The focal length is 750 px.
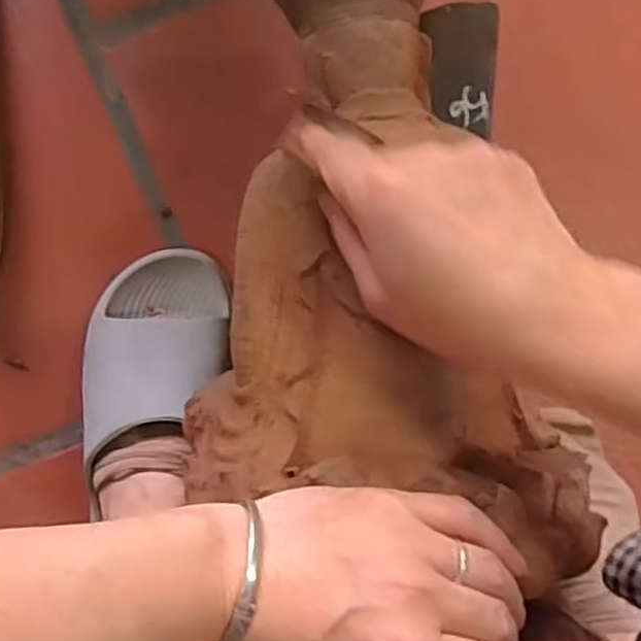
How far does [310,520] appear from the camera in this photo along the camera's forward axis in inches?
11.98

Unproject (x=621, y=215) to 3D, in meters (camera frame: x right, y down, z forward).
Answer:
(0.203, -0.074, 0.570)

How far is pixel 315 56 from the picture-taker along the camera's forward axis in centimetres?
38.2

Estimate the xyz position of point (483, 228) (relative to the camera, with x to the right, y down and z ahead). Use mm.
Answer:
(56, -34, 285)

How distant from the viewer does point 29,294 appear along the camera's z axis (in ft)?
1.75

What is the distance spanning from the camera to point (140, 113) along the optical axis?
55.0 cm

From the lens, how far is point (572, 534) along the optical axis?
36.3 centimetres

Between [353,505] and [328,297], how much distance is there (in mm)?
97

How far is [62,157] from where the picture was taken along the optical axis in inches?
21.43

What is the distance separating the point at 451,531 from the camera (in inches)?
12.34

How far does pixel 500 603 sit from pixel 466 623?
0.067 ft

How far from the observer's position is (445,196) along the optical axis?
28.9 cm

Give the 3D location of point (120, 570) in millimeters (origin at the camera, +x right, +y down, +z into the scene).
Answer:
(-72, 89, 260)

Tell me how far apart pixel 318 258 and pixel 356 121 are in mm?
69

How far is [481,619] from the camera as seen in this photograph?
303mm
